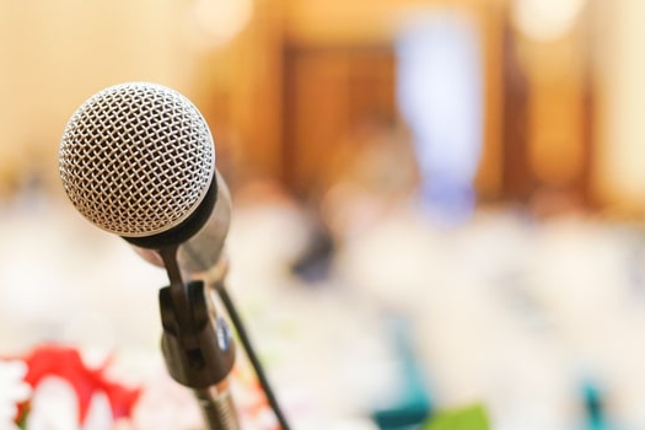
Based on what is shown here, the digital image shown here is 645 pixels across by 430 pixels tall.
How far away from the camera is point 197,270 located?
1.73 feet

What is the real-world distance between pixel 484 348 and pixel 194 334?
3566 millimetres

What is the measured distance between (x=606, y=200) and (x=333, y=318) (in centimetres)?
633

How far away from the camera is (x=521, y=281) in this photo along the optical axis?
6060mm

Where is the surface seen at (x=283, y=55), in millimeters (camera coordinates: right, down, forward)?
(-438, -1758, 13957)

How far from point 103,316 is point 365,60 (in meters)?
10.6

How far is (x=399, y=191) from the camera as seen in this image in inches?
422

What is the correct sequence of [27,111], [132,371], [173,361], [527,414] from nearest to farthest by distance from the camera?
1. [173,361]
2. [132,371]
3. [527,414]
4. [27,111]

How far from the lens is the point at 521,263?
6.76m

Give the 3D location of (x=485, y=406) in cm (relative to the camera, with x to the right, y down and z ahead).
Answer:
(11, 13, 83)

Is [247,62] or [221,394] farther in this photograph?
[247,62]

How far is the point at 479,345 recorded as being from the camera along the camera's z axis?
4.06 m

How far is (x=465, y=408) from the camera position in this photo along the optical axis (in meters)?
0.83

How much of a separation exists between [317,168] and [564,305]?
9.34 m

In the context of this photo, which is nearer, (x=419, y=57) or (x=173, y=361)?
(x=173, y=361)

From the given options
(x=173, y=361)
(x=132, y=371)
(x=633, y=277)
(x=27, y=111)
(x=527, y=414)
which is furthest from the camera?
(x=27, y=111)

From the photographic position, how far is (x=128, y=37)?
11.5 metres

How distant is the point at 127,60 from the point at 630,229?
5.24 meters

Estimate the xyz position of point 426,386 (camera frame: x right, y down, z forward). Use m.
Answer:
(0.35, 0.57, 4.15)

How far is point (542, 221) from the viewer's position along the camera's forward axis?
887 cm

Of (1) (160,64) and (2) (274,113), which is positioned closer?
(1) (160,64)

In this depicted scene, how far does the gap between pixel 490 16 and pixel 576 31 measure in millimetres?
1601

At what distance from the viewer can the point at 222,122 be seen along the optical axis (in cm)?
1305
